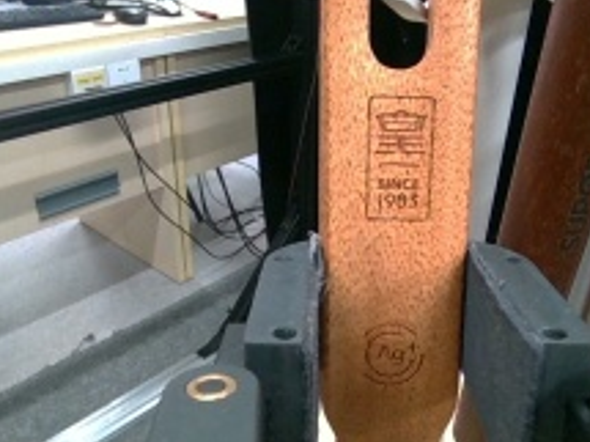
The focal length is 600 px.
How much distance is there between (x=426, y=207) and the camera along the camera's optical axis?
0.098 meters

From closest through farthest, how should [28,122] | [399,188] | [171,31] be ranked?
[399,188]
[28,122]
[171,31]

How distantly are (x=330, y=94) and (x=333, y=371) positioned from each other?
0.153 feet

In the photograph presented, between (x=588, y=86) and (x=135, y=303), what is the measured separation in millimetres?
1666

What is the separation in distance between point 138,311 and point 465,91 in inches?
64.43

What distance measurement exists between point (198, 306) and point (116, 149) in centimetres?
48.3

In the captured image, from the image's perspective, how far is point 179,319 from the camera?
1618mm

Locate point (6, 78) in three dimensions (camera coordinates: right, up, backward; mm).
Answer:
(-556, 275, -1204)

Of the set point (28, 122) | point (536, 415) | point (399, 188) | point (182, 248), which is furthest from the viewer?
point (182, 248)

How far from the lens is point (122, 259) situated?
1.871 meters

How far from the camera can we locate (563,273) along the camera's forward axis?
0.411ft

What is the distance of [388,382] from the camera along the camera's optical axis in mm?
102

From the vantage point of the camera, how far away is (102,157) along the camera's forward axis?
1457mm

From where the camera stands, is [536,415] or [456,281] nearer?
[536,415]

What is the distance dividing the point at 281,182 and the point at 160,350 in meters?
0.523

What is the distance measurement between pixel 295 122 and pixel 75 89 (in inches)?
18.82

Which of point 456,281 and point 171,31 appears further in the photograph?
point 171,31

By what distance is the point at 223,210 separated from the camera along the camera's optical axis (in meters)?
2.075

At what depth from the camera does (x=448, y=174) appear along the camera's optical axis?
0.097 metres

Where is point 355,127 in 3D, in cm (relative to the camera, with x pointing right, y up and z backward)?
(1.0, 1.5, -9.7)

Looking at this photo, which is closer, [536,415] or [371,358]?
[536,415]

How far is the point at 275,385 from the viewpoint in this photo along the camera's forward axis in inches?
2.94

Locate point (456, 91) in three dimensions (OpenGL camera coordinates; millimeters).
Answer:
(26, 21, -96)
